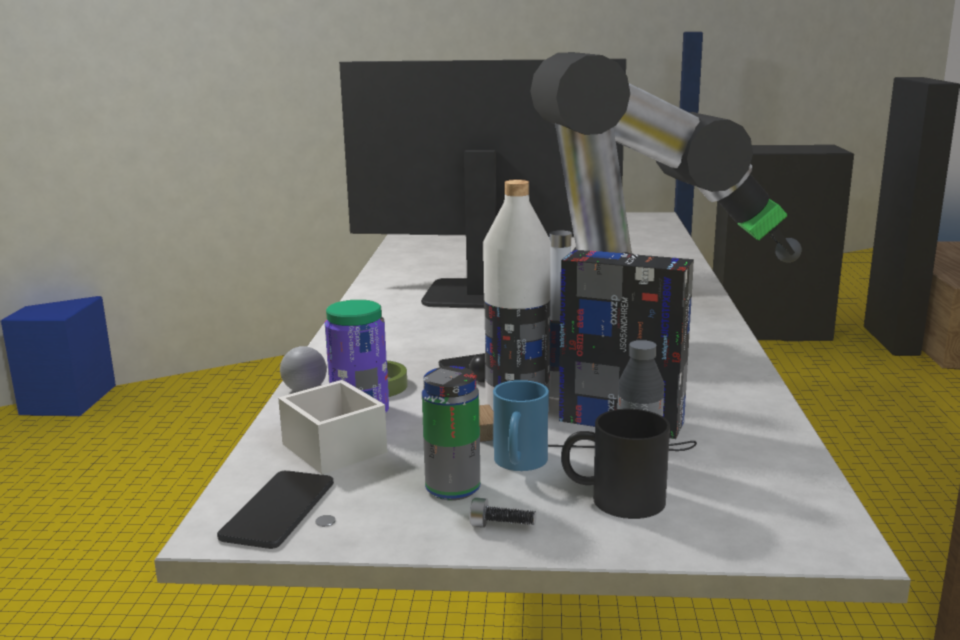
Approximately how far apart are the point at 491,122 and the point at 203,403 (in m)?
2.135

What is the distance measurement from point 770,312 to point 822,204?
0.494 meters

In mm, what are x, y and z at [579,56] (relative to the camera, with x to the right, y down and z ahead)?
(136, -361, 1258)

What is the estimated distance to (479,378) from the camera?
133.8 cm

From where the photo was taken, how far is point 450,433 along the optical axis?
39.20 inches

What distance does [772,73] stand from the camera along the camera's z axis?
470.9 centimetres

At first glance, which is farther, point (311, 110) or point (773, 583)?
point (311, 110)

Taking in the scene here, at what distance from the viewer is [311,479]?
1063 millimetres

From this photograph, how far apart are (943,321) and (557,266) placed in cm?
289.9

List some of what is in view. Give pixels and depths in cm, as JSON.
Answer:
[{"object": "box", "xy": [615, 318], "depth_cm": 114.7}, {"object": "bottle", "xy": [517, 294], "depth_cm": 117.8}]

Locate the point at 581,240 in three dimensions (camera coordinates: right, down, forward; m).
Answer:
(0.151, -0.119, 1.370)

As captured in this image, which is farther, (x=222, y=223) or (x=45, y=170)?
(x=222, y=223)

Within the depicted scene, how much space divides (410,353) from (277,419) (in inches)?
11.64

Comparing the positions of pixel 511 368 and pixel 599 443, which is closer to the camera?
pixel 599 443

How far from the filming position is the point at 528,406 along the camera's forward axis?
106.6 centimetres

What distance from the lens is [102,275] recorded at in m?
3.448

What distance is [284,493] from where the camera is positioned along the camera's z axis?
3.390 ft

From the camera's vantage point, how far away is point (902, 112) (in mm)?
3655
